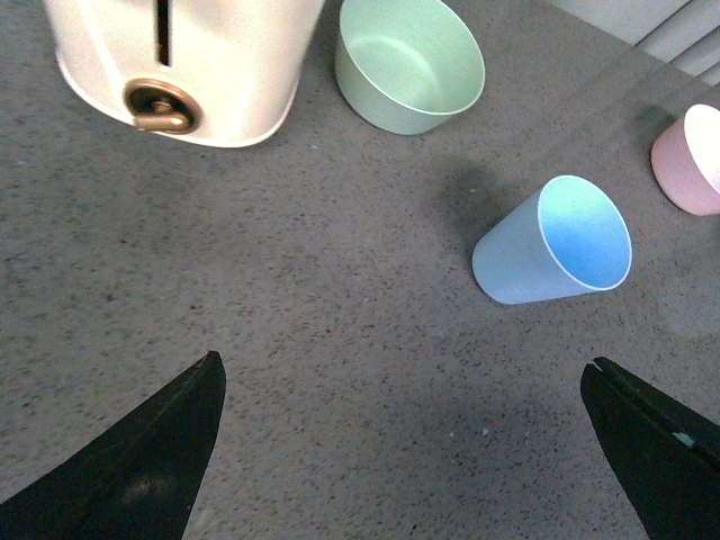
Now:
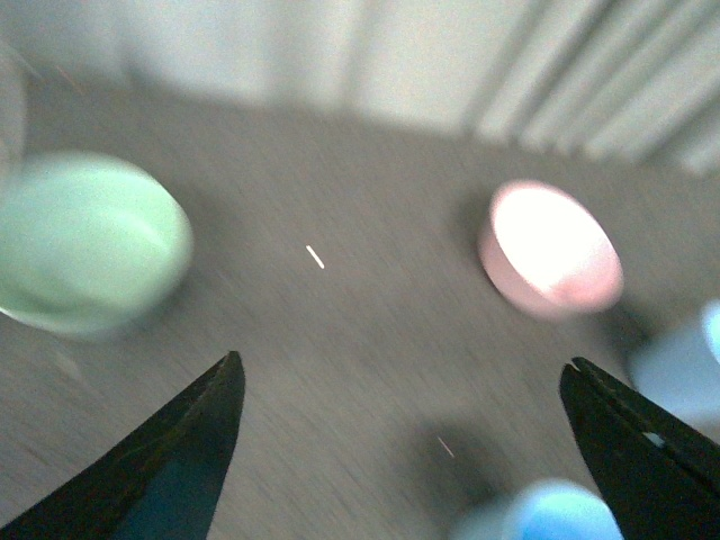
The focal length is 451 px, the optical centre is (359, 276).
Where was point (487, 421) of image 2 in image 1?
[652, 281]
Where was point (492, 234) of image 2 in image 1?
[678, 138]
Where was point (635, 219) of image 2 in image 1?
out of view
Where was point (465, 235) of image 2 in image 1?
[638, 139]
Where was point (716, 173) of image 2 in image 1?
out of view
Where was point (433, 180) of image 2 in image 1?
[616, 87]
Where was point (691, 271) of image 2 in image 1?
out of view
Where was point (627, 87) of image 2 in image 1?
out of view
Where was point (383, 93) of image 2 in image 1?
out of view
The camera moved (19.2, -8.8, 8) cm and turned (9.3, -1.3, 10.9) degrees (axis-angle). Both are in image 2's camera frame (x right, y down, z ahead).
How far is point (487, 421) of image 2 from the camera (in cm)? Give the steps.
Same point in image 1: (652, 281)
Lens distortion: small
Corrected for the turn = (652, 281) rotated by (-9.3, 1.3, -10.9) degrees = (671, 297)
Shift in x = 671 - 487 = 184 px
Pixels from centre = 671 - 359 = 312 px
Depth = (focal length · move right - pixels from centre · move ahead) / shift = (451 · 19.2 - 312 · 8) / 184 = (8659.2 - 2496) / 184 = 6163.2 / 184 = 33.5 cm
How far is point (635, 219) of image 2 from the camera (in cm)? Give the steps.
Same point in image 1: out of view, so can't triangulate
Depth by eye ≈ 51.4 cm
